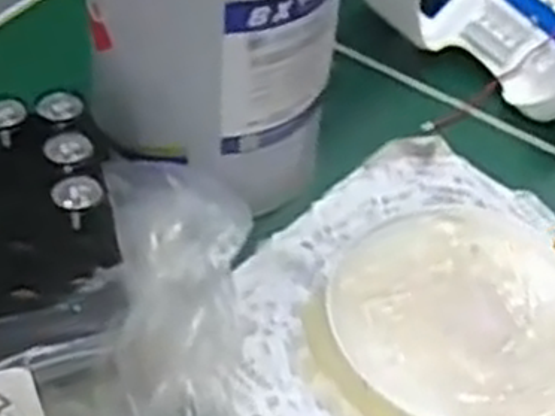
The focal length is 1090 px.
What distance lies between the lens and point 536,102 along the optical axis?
56.7cm

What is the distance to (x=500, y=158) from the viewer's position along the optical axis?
56.1 cm

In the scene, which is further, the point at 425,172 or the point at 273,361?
the point at 425,172

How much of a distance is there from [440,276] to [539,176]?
0.369ft

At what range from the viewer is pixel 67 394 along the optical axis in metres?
0.38

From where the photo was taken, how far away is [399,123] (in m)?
0.57

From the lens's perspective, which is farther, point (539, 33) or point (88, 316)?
point (539, 33)

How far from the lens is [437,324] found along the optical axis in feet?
1.49

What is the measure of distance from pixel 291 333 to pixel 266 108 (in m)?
0.09

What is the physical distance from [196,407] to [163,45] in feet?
0.51

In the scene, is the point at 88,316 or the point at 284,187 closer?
the point at 88,316

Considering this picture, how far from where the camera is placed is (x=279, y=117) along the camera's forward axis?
1.512 ft

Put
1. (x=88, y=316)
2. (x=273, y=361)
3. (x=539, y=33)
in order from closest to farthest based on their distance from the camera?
(x=88, y=316) → (x=273, y=361) → (x=539, y=33)

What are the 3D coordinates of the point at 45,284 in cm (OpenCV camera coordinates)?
(-8.0, 2.6, 37.6)

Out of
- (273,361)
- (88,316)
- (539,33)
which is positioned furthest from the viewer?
(539,33)

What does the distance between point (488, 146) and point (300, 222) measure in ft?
0.41

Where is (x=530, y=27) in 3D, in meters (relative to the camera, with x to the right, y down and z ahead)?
(0.138, -0.099, 0.591)

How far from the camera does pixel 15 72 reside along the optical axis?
58.4cm

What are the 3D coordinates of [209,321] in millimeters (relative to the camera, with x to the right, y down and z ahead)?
(-24, 40, 381)

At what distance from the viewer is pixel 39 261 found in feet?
1.24

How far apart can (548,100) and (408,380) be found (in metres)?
0.20

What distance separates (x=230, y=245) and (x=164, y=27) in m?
0.11

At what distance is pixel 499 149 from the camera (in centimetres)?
56.2
